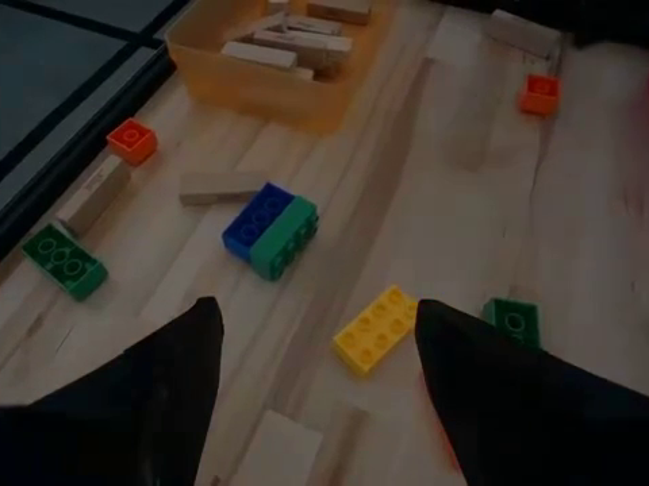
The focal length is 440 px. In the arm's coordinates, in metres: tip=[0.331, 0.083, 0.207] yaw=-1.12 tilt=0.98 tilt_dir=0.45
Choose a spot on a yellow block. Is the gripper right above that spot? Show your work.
Yellow block: pixel (377, 328)
Going straight down, the gripper lands at: (302, 468)
Offset right in the image ≈ 0.053 m
Offset up in the image ≈ 0.084 m
Image right, in the arm's axes = (cos(yaw), sin(yaw)) = (cos(-1.12), sin(-1.12)) = (0.436, -0.900)
Image up, in the arm's axes = (-sin(yaw), cos(yaw)) = (0.900, 0.436)
Move = offset right · image right + offset up · image up = 0.053 · (0.436, -0.900) + 0.084 · (0.900, 0.436) = (0.099, -0.011) m
Target = tip + move = (0.331, 0.083) + (0.099, -0.011) = (0.430, 0.072) m
Length of the move = √(0.099² + (-0.011)²) = 0.100 m
Lined up (within 0.02 m)? 0.100 ≥ 0.02, so no
